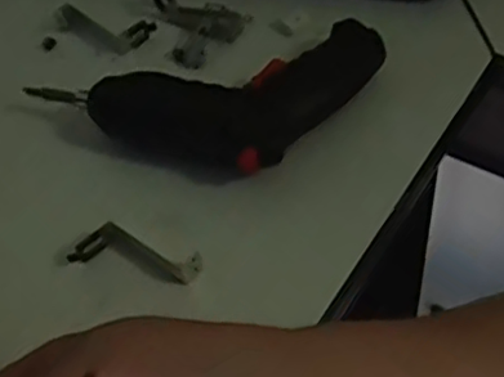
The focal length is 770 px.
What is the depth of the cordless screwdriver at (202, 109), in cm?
45.8
